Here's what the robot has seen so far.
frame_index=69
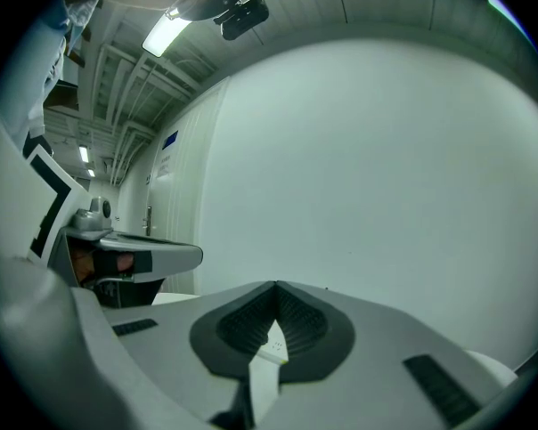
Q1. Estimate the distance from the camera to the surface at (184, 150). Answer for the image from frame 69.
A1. 0.727 m.

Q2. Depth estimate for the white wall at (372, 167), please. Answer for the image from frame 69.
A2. 0.284 m.

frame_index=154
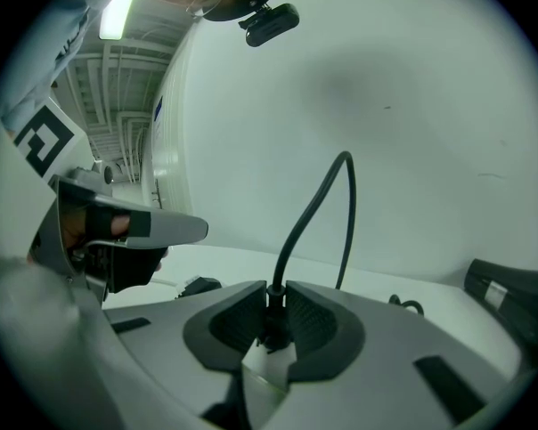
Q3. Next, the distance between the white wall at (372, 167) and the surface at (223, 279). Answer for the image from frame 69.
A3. 0.651 m.

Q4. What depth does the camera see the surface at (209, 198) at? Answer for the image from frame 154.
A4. 0.406 m.

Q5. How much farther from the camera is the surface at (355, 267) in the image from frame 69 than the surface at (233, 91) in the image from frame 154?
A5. 0.054 m.

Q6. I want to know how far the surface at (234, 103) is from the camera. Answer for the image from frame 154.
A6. 0.257 m.

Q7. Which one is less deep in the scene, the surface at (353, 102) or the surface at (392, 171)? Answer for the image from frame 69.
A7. The surface at (392, 171).

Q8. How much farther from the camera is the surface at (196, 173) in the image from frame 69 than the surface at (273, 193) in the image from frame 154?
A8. 0.364 m.

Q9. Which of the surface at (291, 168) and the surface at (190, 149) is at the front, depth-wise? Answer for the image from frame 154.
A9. The surface at (291, 168).

